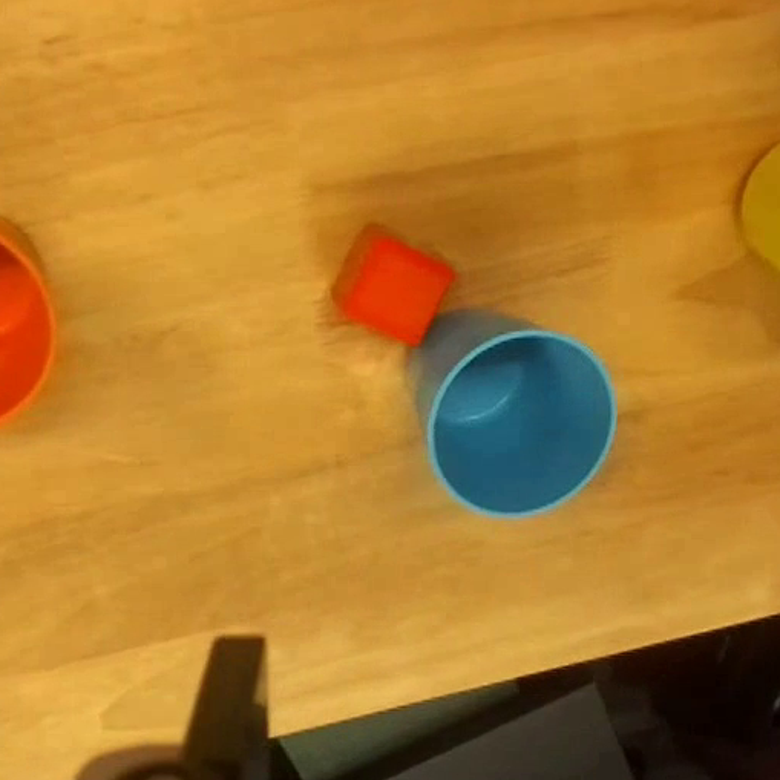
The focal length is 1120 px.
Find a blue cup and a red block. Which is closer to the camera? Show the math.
Blue cup: at (514, 388), depth ≈ 52.5 cm
Red block: at (391, 284), depth ≈ 46.8 cm
Depths: 46.8 < 52.5
Closer to the camera: red block
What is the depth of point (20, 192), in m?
0.455
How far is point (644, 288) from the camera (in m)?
0.519
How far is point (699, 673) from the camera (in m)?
1.419
